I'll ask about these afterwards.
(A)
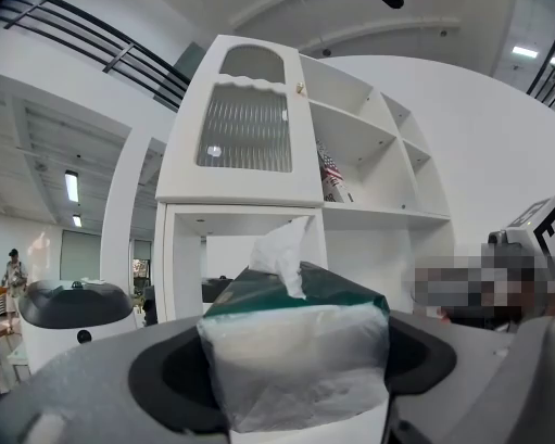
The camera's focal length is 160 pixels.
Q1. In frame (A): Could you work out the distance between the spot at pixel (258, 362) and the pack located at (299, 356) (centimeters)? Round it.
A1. They're about 2 centimeters apart.

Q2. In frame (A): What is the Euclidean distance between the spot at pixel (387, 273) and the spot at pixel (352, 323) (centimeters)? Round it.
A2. Looks like 92 centimeters.

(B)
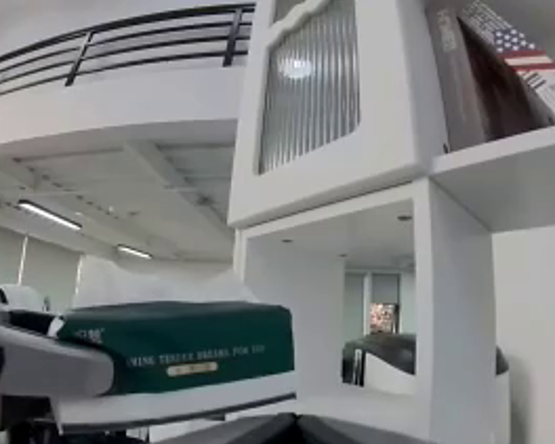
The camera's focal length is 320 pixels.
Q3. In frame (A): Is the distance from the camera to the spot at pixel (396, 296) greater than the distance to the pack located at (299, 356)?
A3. yes

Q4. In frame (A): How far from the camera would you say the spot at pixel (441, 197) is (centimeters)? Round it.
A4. Depth: 54 centimeters.

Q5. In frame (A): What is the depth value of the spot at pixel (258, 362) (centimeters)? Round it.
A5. About 6 centimeters.

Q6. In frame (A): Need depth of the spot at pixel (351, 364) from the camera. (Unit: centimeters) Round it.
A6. Somewhere near 6 centimeters.

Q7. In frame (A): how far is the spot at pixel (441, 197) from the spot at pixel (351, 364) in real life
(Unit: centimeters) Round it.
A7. The distance is about 88 centimeters.

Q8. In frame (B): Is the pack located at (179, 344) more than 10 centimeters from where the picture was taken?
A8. yes

